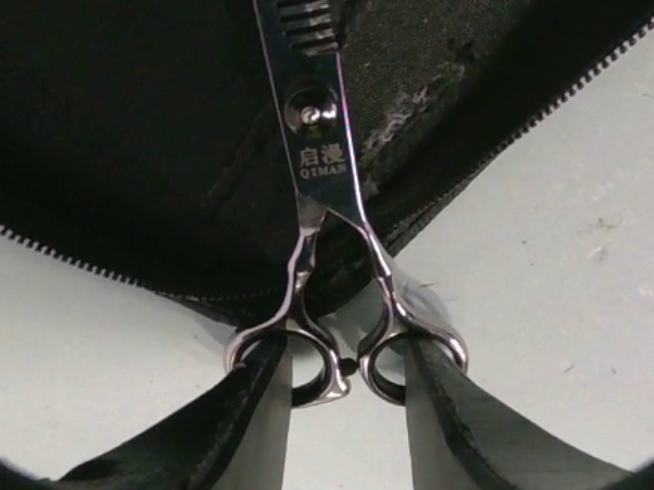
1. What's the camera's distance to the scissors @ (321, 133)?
approximately 112 mm
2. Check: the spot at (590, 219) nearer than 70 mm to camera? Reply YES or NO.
NO
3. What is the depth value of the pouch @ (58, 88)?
approximately 115 mm
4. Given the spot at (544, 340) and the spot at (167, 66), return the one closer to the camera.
the spot at (167, 66)
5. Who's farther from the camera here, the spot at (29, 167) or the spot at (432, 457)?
the spot at (29, 167)
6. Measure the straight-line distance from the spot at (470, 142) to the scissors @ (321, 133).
approximately 27 mm
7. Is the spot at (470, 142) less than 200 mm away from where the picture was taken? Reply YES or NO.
YES
